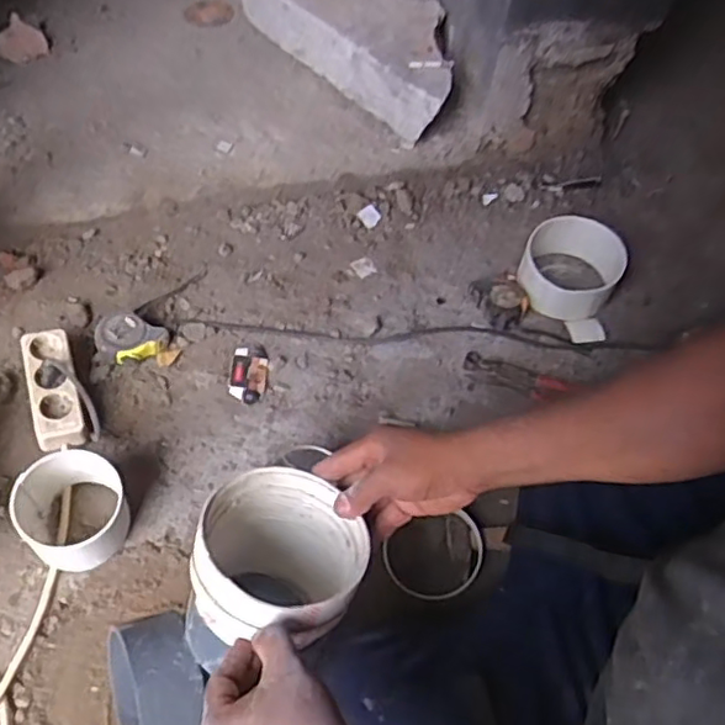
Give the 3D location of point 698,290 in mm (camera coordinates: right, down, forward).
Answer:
(531, -114, 1124)

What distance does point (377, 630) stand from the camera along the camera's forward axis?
0.696 m

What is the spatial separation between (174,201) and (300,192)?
0.199 metres

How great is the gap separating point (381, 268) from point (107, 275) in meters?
0.421

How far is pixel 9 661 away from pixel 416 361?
62.0 cm

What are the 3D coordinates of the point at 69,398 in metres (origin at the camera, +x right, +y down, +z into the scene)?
(-0.372, 0.046, 0.905)

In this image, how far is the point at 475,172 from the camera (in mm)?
1217

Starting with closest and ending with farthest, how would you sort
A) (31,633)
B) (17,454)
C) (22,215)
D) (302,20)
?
(31,633) → (17,454) → (22,215) → (302,20)

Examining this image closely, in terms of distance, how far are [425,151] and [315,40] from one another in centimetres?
26.9

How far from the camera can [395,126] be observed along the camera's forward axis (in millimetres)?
1146

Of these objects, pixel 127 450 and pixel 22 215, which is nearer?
pixel 127 450

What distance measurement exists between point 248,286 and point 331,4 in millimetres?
518

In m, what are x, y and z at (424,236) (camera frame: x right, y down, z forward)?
(0.102, -0.207, 1.166)

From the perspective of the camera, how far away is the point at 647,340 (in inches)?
41.98

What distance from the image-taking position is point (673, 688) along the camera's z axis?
0.348 meters

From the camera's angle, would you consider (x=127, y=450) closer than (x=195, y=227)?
Yes

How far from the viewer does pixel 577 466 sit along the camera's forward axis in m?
0.506

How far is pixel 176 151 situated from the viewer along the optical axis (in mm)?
1143

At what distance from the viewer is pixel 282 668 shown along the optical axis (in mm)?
458

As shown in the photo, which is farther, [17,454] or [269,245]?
[269,245]

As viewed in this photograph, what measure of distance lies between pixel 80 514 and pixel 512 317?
63.9cm

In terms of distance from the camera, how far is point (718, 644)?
0.339 m

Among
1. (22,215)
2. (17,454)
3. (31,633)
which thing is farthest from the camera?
(22,215)
